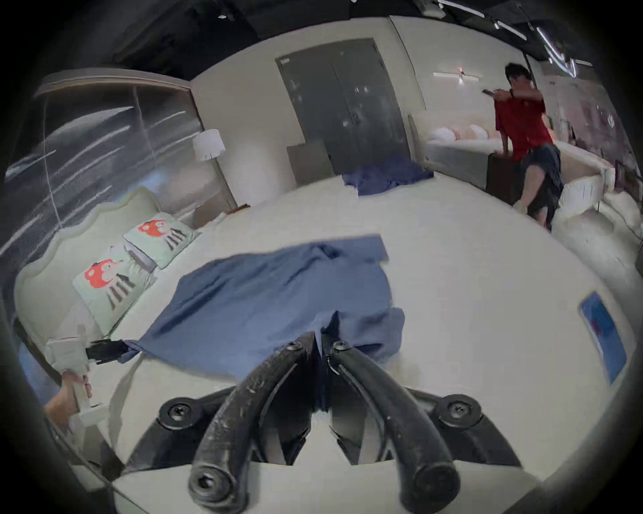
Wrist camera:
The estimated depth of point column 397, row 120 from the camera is 2.152 m.
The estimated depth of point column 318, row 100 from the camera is 2.038 m.
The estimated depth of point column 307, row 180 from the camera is 1.750 m.
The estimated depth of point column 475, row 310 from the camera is 0.184 m.
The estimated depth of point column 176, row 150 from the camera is 1.620 m.
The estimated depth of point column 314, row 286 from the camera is 0.298 m.
